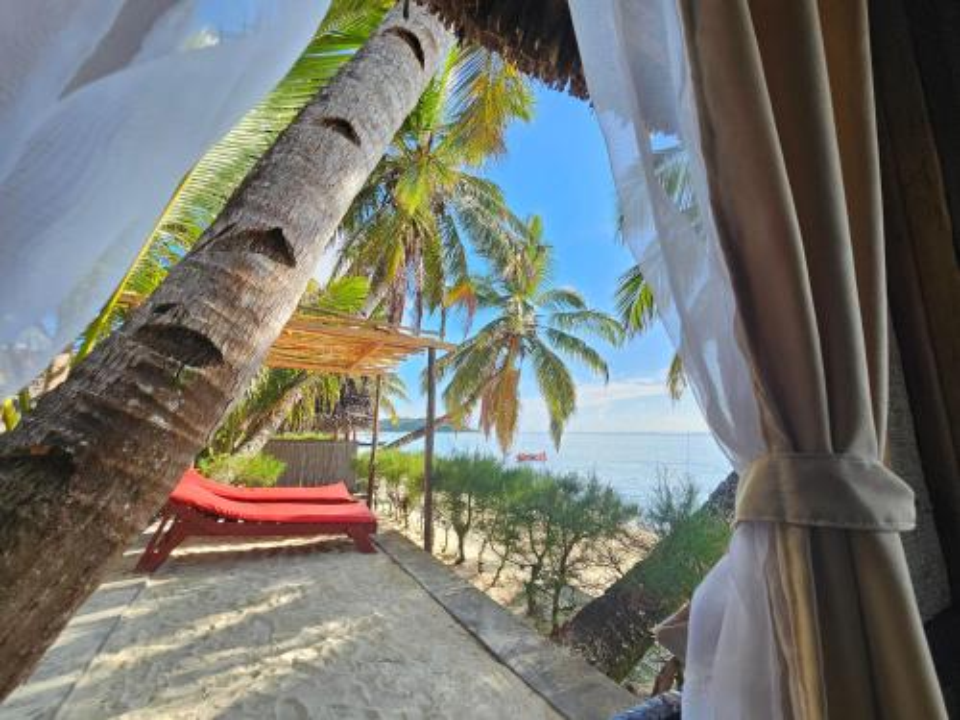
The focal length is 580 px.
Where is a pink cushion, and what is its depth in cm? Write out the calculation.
Location: (269, 509)
Opposite edges: (171, 498), (375, 519)
Size in the image = sqrt((375 - 171)^2 + (519 - 498)^2) = 205 px
Physical size ≈ 157.3 cm
Distance = focal length * physical size / size in the image = 580 * 157.3 / 205 = 445.0 cm
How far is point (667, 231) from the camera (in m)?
1.570
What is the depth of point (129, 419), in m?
1.599
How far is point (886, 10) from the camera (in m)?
1.874
